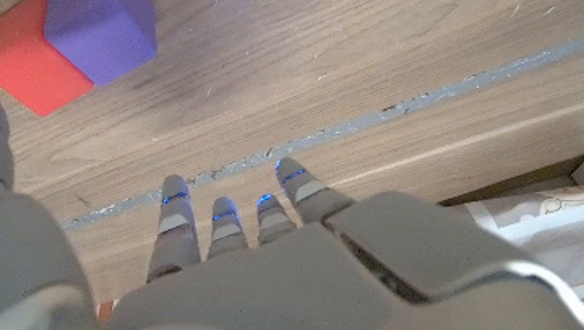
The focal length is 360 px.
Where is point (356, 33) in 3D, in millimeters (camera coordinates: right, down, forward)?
(40, -83, 267)

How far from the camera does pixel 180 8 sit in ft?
0.684

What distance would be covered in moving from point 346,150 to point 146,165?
19.6 centimetres

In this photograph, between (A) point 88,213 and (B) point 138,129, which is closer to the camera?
(B) point 138,129

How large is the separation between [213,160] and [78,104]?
13.2 centimetres

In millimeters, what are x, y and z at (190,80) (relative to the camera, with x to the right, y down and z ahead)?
(-74, -56, 254)

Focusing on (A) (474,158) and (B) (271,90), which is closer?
(B) (271,90)

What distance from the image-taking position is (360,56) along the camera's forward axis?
28.5cm

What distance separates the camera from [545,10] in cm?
30.3

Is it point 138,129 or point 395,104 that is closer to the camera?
point 138,129

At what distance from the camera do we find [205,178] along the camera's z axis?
14.05 inches

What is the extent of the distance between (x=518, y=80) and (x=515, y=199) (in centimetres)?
20.3

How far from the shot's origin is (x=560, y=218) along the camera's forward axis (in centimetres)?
50.0

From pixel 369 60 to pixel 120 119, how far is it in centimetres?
19.3

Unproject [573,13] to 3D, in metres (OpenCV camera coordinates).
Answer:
(0.194, -0.099, 0.314)

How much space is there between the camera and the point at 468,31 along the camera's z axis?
0.298m

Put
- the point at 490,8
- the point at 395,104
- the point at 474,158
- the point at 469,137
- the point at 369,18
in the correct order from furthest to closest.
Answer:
the point at 474,158 > the point at 469,137 > the point at 395,104 > the point at 490,8 > the point at 369,18

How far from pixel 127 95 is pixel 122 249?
10.37 inches

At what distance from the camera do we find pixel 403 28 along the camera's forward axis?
0.276 meters

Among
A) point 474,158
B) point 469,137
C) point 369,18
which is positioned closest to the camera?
point 369,18

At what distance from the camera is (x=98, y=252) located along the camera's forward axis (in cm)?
42.9

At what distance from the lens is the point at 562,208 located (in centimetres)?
50.0
